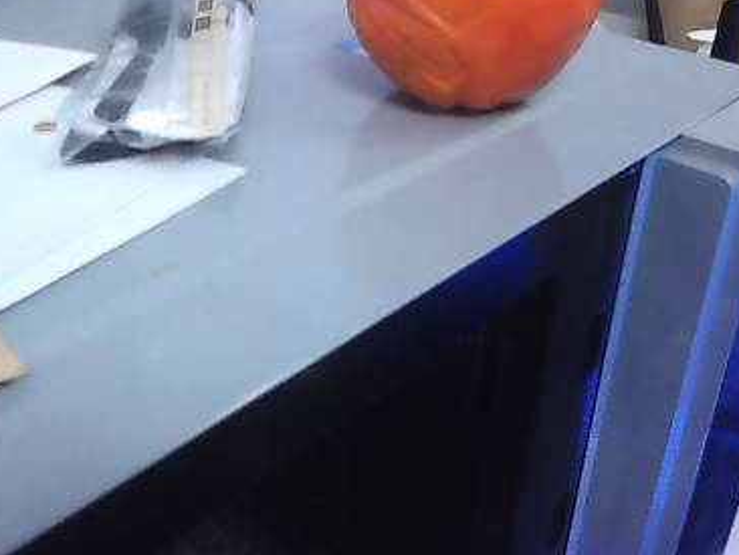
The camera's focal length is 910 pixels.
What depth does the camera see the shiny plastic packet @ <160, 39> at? ~29.1 cm
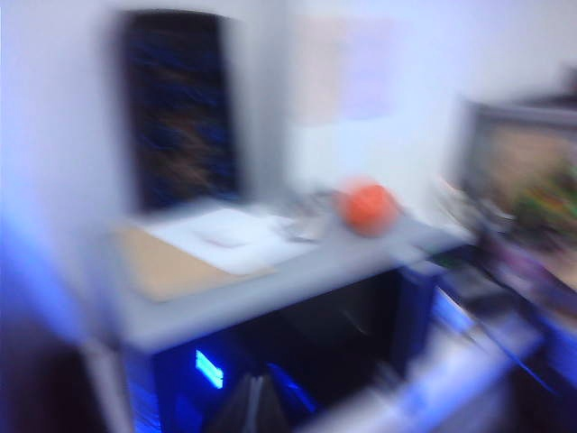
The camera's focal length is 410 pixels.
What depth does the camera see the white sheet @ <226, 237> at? ~56.9 cm
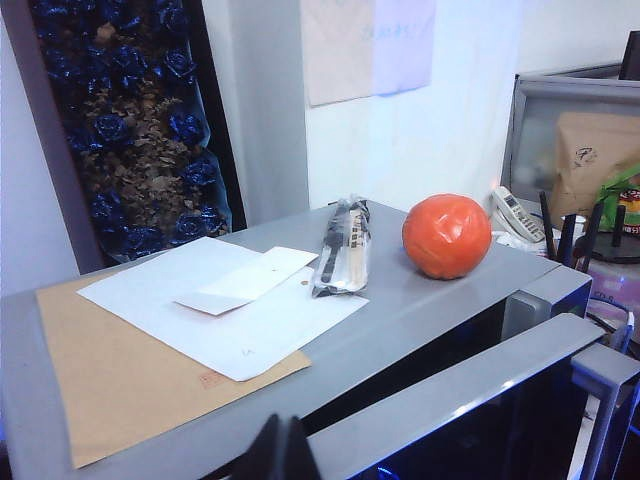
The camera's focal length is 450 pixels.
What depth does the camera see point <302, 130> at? ~68.3 cm
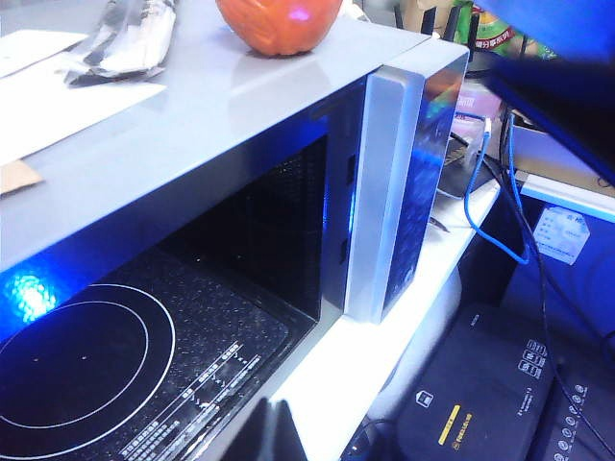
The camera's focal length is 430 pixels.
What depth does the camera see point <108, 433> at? ~30.5 cm
